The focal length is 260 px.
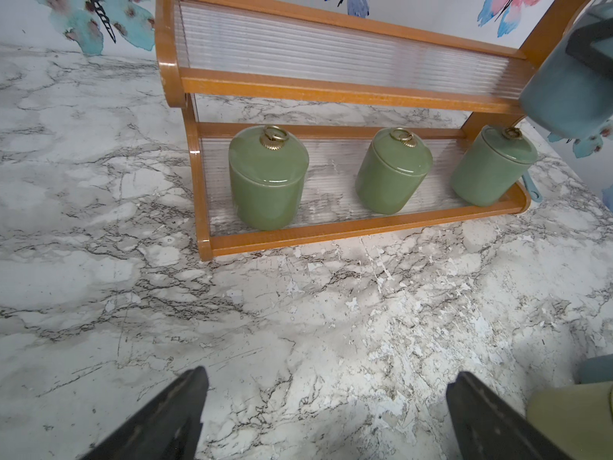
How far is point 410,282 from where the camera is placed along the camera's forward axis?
1.013 ft

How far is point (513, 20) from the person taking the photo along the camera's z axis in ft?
1.701

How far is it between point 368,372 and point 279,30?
319 millimetres

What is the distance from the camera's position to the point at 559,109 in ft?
0.714

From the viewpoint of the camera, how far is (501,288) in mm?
329

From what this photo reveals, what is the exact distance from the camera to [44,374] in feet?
0.687

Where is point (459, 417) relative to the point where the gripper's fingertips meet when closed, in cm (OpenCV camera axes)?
(4.4, 0.7, -1.2)

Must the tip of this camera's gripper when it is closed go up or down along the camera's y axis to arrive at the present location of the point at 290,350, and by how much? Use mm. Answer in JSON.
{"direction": "down", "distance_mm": 56}

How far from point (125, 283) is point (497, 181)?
45.6 centimetres

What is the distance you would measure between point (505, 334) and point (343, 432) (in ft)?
0.751

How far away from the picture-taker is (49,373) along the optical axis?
21.0 centimetres

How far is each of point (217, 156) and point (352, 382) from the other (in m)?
0.293

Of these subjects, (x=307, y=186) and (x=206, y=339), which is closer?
(x=206, y=339)

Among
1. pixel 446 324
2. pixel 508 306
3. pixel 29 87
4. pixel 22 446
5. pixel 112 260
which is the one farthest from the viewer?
pixel 29 87

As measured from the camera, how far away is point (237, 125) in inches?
14.45

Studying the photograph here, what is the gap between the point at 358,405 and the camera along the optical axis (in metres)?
0.232

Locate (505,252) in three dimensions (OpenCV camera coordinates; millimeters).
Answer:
(300, 32, 366)

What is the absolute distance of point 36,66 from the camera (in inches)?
14.99

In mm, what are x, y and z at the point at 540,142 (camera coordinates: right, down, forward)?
(559, -197, 578)

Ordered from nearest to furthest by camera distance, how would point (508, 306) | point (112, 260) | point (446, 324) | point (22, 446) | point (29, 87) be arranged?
1. point (22, 446)
2. point (112, 260)
3. point (446, 324)
4. point (508, 306)
5. point (29, 87)

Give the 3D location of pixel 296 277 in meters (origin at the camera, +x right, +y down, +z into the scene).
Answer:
(-0.010, 0.050, 0.286)

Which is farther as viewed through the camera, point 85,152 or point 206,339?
point 85,152

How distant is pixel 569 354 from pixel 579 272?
0.154 metres

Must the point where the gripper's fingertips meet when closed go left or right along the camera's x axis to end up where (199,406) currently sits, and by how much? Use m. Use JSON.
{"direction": "left", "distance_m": 0.045}

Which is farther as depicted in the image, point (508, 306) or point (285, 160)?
point (508, 306)

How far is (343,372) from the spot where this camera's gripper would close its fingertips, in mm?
170

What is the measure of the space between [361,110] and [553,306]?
16.65 inches
